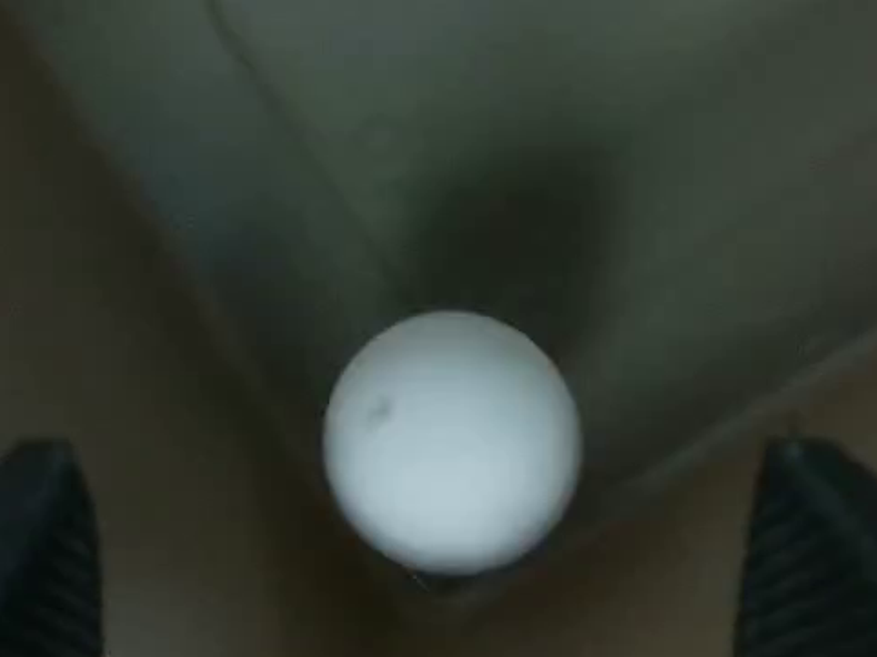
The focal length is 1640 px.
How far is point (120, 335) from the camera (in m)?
0.274
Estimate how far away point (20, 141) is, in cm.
28.7
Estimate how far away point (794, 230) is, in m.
0.303
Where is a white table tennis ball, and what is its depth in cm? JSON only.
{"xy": [450, 412], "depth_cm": 26.7}
